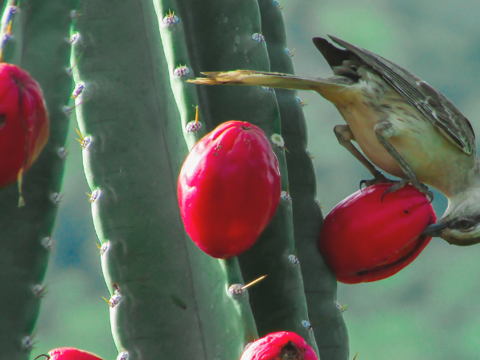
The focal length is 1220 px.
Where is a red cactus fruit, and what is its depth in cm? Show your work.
Position in the image: (229, 188)
Endpoints: (215, 256), (242, 121)
Apparent size = sqrt((242 - 215)**2 + (256 - 121)**2) = 138 px
Real size ~ 8.3 cm
Depth = focal length * real size / apparent size = 1220 * 8.3 / 138 = 73.4 cm
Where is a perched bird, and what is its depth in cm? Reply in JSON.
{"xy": [399, 134], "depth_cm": 99.9}
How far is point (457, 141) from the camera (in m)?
1.053
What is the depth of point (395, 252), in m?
0.860
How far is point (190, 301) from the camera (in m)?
0.777
